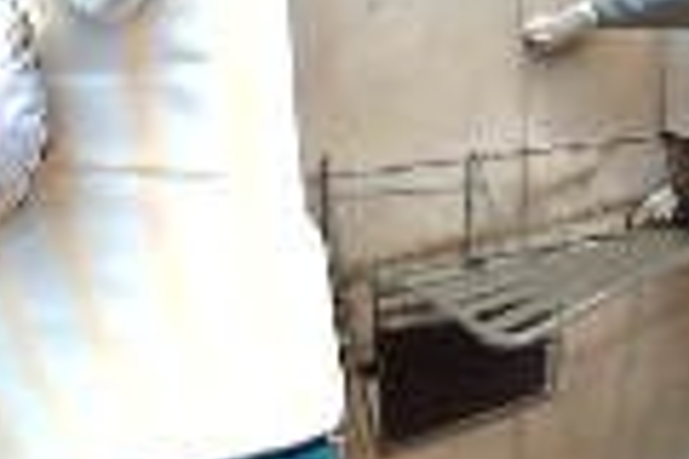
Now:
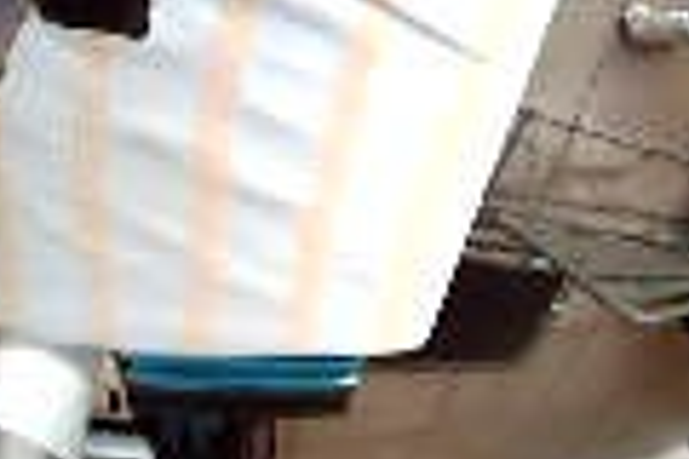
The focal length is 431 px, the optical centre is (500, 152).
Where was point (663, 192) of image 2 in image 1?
[642, 174]
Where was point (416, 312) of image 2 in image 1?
[323, 386]
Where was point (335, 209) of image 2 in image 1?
[195, 333]
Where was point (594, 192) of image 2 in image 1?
[574, 202]
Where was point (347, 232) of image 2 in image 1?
[214, 348]
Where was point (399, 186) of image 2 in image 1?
[233, 300]
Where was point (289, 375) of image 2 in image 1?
out of view
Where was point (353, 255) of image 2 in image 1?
[229, 365]
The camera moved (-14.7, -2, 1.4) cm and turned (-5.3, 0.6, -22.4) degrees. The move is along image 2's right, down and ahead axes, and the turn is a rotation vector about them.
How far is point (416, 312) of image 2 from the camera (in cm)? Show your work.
In image 1: (323, 386)
Lens distortion: too large to triangulate
Depth by eye ≈ 29.4 cm
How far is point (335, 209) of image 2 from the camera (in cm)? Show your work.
In image 1: (195, 333)
Lens distortion: too large to triangulate
Depth by eye ≈ 23.6 cm
